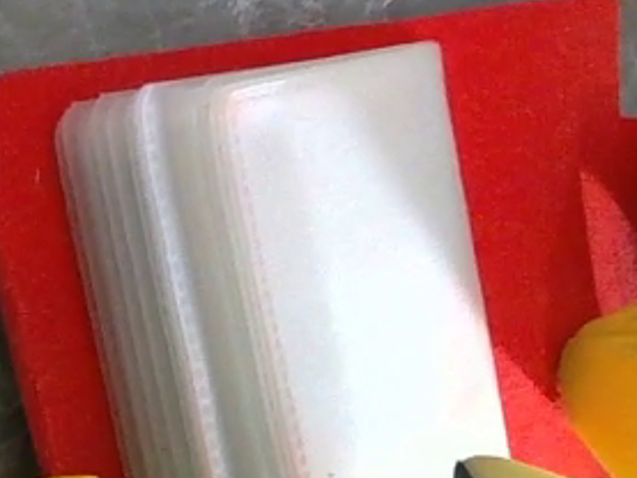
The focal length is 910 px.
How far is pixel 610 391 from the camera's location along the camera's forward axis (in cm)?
17.4

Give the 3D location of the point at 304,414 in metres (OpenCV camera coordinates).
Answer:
(-0.002, 0.020, 0.107)

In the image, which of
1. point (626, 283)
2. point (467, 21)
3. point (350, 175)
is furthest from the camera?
point (626, 283)

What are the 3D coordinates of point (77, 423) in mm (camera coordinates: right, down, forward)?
(-26, 20, 99)

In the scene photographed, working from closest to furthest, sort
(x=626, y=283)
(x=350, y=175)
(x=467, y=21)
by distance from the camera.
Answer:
(x=350, y=175), (x=467, y=21), (x=626, y=283)

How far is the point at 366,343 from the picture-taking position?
117 millimetres

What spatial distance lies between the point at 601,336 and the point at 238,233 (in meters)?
0.10

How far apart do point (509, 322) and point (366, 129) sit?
0.07 m

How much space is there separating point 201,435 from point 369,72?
0.173 ft

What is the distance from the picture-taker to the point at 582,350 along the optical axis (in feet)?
0.59

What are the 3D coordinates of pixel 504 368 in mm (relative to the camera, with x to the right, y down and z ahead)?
(34, 24, 169)

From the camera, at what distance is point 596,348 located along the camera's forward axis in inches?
6.99

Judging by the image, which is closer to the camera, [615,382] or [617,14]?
[615,382]

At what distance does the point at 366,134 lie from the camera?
4.70 inches

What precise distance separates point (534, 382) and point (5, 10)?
0.401ft

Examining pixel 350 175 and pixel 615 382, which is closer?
pixel 350 175

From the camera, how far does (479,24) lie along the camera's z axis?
6.47 inches

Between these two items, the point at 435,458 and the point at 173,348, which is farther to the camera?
the point at 435,458

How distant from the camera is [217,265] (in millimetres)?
99

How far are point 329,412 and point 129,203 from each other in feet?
0.12

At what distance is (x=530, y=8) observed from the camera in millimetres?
179

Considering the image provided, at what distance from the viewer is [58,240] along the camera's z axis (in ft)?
0.32

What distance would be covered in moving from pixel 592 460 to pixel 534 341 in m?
0.03
